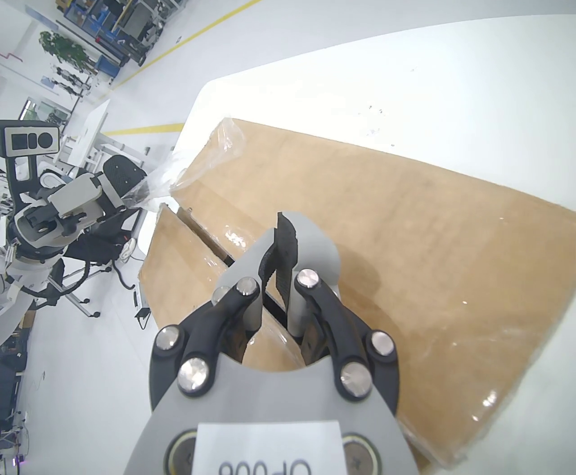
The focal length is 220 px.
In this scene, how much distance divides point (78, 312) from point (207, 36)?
3.67 meters

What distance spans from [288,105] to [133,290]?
205.3cm

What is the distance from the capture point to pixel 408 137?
0.29m

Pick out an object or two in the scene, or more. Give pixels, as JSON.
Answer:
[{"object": "box", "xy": [405, 234]}]

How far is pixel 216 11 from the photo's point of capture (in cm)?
258.1

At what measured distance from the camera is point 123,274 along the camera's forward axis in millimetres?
1994

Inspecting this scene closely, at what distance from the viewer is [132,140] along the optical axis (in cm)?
287.5

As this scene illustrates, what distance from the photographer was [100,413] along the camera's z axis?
1.65m

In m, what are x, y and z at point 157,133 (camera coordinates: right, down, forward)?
(-1.425, -1.057, 2.415)

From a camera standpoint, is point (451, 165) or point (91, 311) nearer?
point (451, 165)

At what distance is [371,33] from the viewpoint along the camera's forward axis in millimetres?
1151

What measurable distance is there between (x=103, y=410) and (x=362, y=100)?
8.988 ft

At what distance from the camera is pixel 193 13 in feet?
10.22

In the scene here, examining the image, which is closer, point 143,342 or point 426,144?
point 426,144

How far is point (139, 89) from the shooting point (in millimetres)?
3397

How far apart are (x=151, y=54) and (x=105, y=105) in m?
3.19

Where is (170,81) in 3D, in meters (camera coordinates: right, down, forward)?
(-1.433, -1.874, 2.688)

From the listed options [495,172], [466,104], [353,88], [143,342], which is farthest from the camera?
[143,342]
